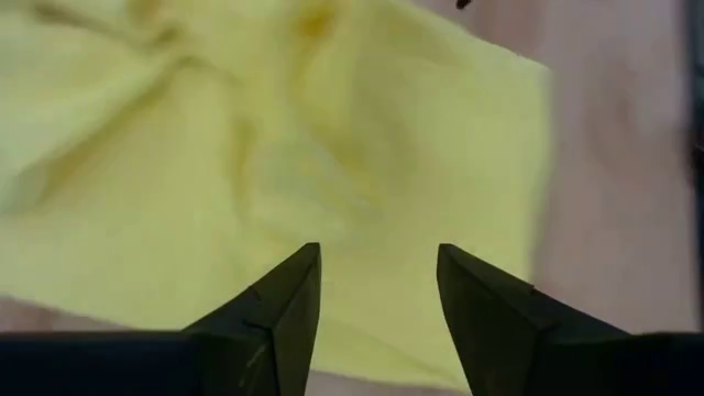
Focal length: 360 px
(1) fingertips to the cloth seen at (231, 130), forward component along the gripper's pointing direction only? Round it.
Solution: Something like 0.12 m.
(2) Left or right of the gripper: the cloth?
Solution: Left for the cloth.
